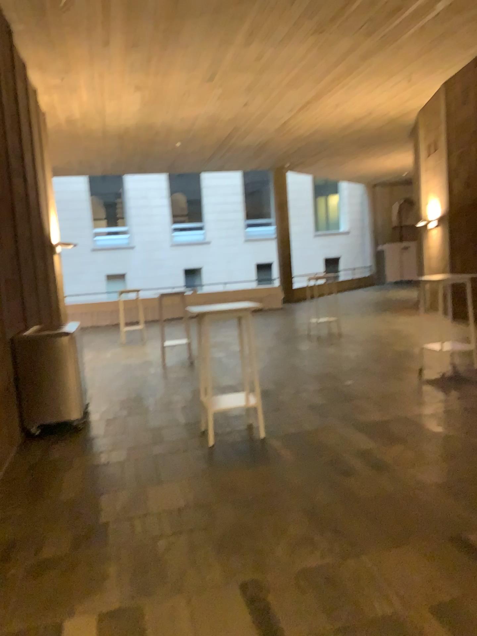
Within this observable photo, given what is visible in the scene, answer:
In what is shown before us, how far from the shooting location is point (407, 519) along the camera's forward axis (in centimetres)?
306

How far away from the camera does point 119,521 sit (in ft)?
10.8

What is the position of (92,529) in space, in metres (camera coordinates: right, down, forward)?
(-0.89, 1.33, 3.23)

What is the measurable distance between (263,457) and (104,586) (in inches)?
72.4

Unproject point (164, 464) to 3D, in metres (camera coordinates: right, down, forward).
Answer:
(-0.58, 1.22, 4.22)

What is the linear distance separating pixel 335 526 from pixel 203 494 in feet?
3.22

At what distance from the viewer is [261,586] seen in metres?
2.52

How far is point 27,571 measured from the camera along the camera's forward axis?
9.32ft

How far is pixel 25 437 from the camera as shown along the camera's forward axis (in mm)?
4996

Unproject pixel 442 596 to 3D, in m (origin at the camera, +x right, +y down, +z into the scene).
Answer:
(0.91, 1.27, 2.36)

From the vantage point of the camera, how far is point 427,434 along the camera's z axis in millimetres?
4406

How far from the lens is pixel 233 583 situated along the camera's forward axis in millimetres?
2559

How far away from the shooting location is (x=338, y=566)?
104 inches

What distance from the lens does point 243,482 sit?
3.78 meters
